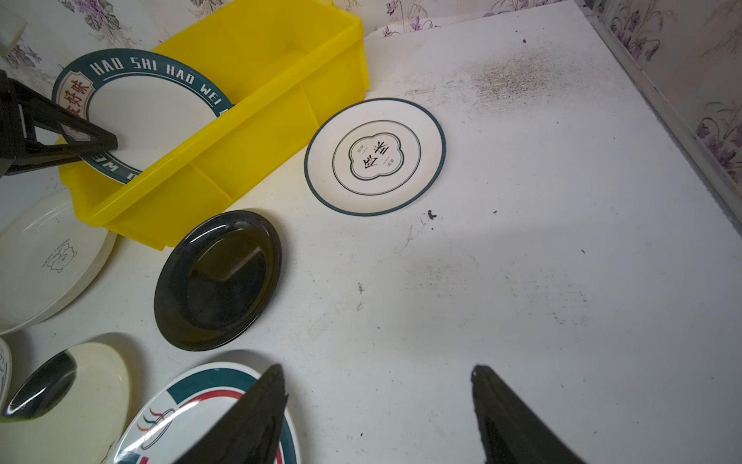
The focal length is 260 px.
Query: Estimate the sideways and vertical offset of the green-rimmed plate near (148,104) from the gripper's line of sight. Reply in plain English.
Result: That's 27.0 cm left and 7.3 cm up.
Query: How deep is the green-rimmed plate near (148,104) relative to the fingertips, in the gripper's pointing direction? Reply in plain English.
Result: 28.4 cm or so.
